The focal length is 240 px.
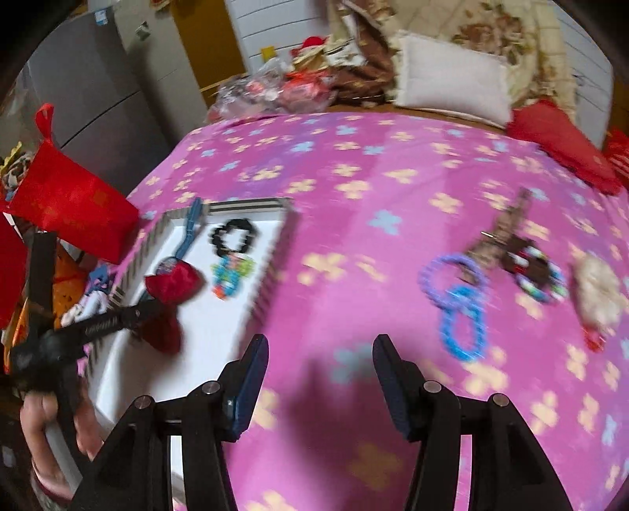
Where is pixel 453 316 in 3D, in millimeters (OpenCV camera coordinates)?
(124, 35, 195)

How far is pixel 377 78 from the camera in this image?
1.838 feet

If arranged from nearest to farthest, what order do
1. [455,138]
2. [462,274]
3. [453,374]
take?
1. [453,374]
2. [462,274]
3. [455,138]

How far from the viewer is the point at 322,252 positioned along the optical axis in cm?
26.5

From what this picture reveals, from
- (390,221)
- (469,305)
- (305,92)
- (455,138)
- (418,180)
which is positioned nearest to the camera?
(469,305)

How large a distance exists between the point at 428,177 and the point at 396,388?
0.331 metres

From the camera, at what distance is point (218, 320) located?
0.774ft

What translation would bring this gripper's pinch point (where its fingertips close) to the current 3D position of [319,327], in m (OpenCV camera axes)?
(0.001, 0.008, 0.087)

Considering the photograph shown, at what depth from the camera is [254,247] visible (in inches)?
11.20

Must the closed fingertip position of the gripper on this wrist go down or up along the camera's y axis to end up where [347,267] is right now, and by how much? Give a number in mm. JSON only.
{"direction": "up", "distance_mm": 47}

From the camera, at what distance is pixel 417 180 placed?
312 mm

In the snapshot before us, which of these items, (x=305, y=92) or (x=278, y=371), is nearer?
(x=278, y=371)

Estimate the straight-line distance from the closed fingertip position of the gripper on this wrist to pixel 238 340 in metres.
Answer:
0.084

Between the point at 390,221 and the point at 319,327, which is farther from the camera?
the point at 390,221

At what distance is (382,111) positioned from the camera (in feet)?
1.999

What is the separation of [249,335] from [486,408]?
18.2cm

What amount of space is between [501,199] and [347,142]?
297 mm

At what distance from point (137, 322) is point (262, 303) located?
0.124 meters

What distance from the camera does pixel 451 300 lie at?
20.0 cm

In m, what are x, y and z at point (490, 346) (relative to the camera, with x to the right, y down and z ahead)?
(0.158, 0.061, 0.172)

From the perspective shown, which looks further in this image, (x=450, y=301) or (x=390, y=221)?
(x=390, y=221)

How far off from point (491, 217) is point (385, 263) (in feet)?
0.576

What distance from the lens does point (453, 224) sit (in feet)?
0.844

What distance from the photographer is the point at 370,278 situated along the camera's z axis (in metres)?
0.236

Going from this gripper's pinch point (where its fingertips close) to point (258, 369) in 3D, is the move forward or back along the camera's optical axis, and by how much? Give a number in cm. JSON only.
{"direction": "back", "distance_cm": 2.9}

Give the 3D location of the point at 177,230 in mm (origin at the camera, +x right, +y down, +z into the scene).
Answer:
(-230, -79, 346)

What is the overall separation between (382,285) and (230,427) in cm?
19.3
